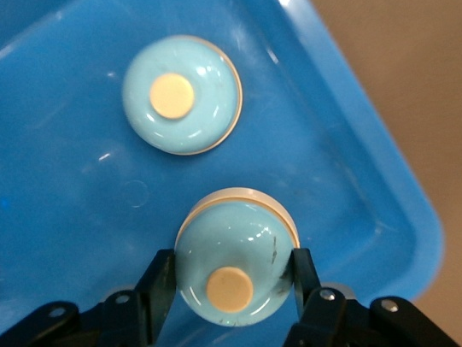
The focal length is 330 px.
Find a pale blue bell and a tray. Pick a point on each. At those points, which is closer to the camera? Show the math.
Pale blue bell: pixel (236, 271), depth ≈ 13.6 cm
Tray: pixel (356, 159), depth ≈ 18.7 cm
Depths: 13.6 < 18.7
Answer: pale blue bell
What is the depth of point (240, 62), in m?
0.192
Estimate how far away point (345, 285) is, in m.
0.197
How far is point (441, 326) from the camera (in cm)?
22.1
